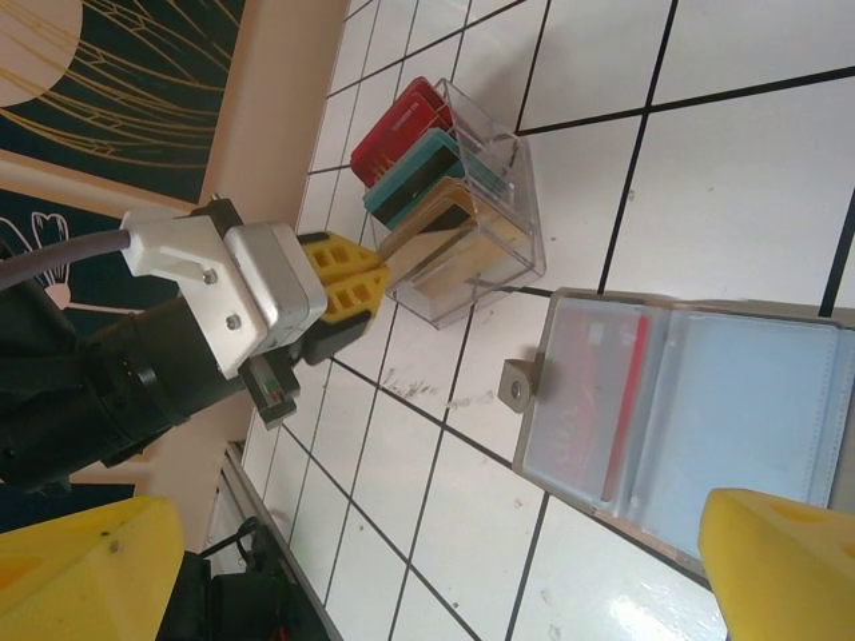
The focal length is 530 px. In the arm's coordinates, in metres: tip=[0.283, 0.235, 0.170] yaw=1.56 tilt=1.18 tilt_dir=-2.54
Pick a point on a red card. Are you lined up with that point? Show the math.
Red card: at (625, 401)
Spot straight below the gripper: (815, 526)
Offset right in the picture ≈ -0.058 m
Offset up in the picture ≈ 0.055 m
Picture right, in the arm's axes = (cos(yaw), sin(yaw)) = (cos(1.56), sin(1.56)) = (0.011, 1.000)
Picture up, in the arm's axes = (-sin(yaw), cos(yaw)) = (-1.000, 0.011)
Move = offset right * picture right + offset up * picture up = -0.058 * (0.011, 1.000) + 0.055 * (-1.000, 0.011) = (-0.056, -0.057) m
Target = tip + move = (0.283, 0.235) + (-0.056, -0.057) = (0.227, 0.178) m
Length of the move = sqrt((-0.056)^2 + (-0.057)^2) = 0.080 m
Lined up (within 0.02 m)? 0.080 >= 0.02, so no
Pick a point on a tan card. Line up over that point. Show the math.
Tan card: at (425, 225)
Spot straight below the gripper: (815, 526)
Offset right in the picture ≈ -0.140 m
Offset up in the picture ≈ 0.174 m
Picture right, in the arm's axes = (cos(yaw), sin(yaw)) = (cos(1.56), sin(1.56)) = (0.011, 1.000)
Picture up, in the arm's axes = (-sin(yaw), cos(yaw)) = (-1.000, 0.011)
Move = offset right * picture right + offset up * picture up = -0.140 * (0.011, 1.000) + 0.174 * (-1.000, 0.011) = (-0.176, -0.138) m
Target = tip + move = (0.283, 0.235) + (-0.176, -0.138) = (0.107, 0.097) m
Length of the move = sqrt((-0.176)^2 + (-0.138)^2) = 0.224 m
Lined up before moving (within 0.02 m)? 0.224 >= 0.02, so no
